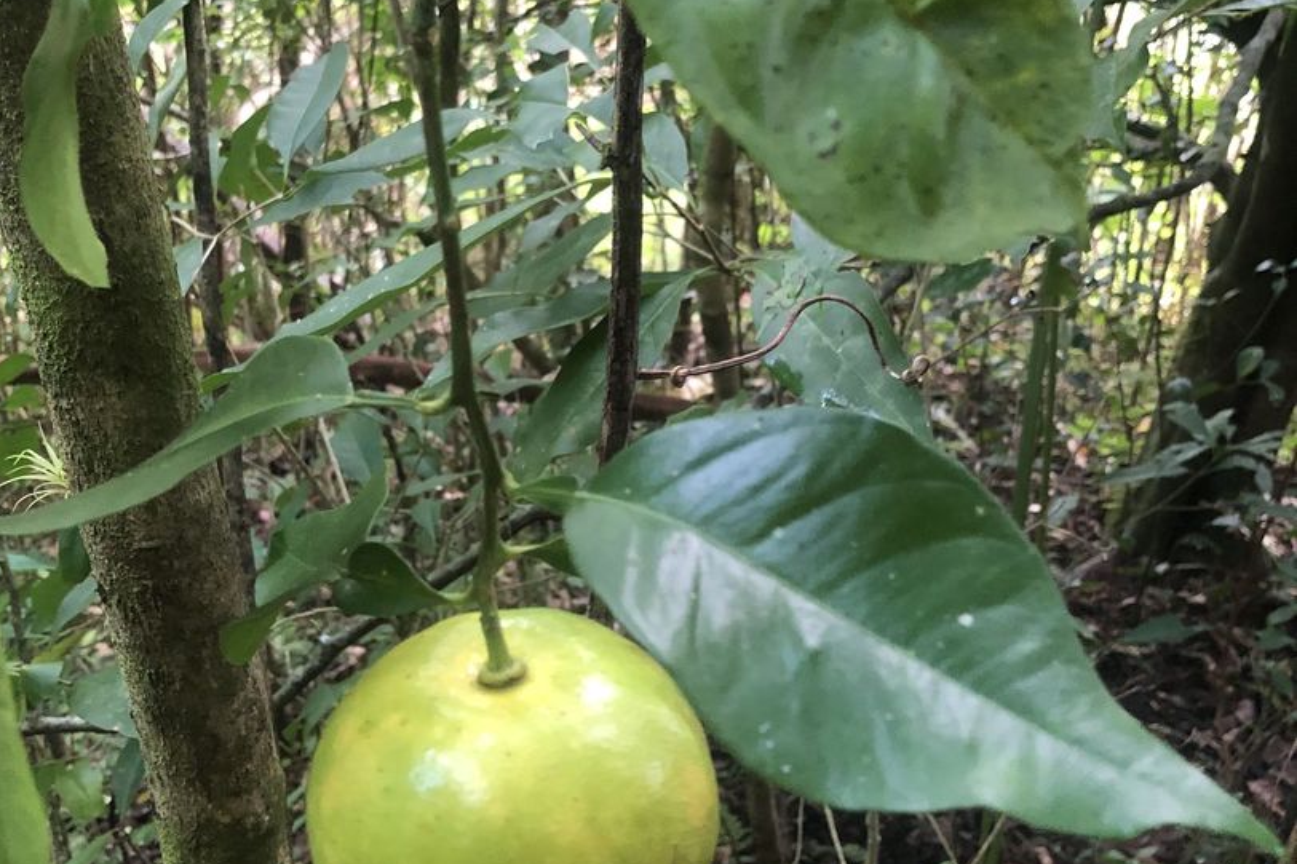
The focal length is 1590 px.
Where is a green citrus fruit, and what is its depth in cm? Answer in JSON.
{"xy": [511, 812], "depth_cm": 28.7}
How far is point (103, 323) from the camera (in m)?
0.38
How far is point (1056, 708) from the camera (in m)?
0.23
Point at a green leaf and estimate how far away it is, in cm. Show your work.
Location: (869, 626)
Edge pixels: (599, 471), (1272, 845)
Size in the image = √((1272 - 599)² + (845 - 471)²) = 770 px
Real size ≈ 12.2 cm
Distance from the camera = focal length × real size / size in the image = 1590 × 12.2 / 770 = 25.2 cm
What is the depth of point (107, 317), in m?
0.38
